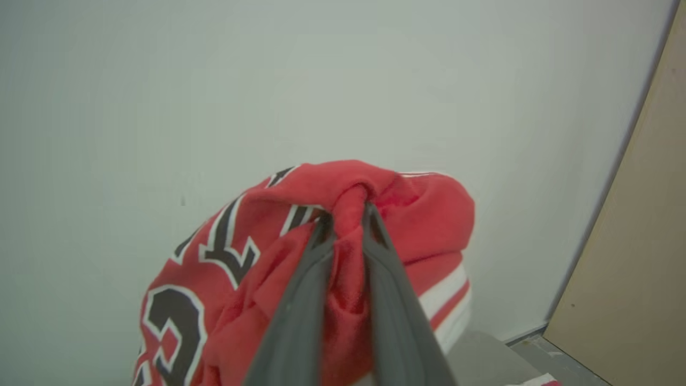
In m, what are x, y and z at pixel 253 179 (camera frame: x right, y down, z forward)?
(-0.138, -0.037, 0.397)

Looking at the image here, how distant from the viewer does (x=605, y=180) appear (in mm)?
924

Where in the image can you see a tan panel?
(638, 257)

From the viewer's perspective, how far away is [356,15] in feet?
1.248

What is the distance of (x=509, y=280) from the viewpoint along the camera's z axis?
33.08 inches

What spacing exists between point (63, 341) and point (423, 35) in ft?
2.405

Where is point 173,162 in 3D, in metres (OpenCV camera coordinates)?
(-0.230, -0.055, 0.345)

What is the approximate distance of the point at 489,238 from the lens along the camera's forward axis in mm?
715

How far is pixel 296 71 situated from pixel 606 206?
122.4 centimetres

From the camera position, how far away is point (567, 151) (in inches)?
29.26

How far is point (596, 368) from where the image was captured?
3.200 ft

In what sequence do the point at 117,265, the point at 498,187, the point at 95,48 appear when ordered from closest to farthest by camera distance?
the point at 95,48, the point at 117,265, the point at 498,187

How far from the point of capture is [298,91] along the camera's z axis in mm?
384

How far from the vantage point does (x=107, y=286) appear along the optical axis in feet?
1.148

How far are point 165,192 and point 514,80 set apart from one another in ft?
2.328

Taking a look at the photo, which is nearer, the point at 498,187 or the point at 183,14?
the point at 183,14

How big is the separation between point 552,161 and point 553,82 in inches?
8.89
